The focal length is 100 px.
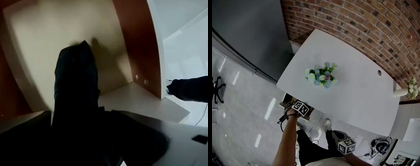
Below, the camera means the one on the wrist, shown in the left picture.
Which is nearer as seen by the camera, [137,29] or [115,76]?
[137,29]

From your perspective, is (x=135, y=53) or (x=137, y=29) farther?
(x=135, y=53)

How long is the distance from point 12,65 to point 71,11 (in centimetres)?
17.2

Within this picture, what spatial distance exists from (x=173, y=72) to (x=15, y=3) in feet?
1.567

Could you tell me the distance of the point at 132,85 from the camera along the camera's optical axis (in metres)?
0.255

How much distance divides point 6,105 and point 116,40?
25.9cm

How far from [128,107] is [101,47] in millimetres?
135

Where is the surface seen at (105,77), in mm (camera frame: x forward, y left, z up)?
(240, -4, 13)

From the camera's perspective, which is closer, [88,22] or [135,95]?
[88,22]

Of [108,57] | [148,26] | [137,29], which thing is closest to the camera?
[148,26]

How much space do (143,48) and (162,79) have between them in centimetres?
6.4

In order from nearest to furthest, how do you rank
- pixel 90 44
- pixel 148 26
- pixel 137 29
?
pixel 148 26, pixel 137 29, pixel 90 44

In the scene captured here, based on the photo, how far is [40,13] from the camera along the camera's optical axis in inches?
5.55

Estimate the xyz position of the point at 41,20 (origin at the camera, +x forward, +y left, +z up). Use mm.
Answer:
(148, 120, 121)

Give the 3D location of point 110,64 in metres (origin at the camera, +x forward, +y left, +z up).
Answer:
(0.233, -0.015, 0.043)

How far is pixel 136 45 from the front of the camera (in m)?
0.193

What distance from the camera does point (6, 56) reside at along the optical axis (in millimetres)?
144

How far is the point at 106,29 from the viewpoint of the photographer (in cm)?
20.1

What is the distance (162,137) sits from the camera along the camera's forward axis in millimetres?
61

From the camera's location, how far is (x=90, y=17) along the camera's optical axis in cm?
17.9

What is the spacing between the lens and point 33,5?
12.9 centimetres

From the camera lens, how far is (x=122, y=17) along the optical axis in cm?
18.3

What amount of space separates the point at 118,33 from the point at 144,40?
0.071 meters
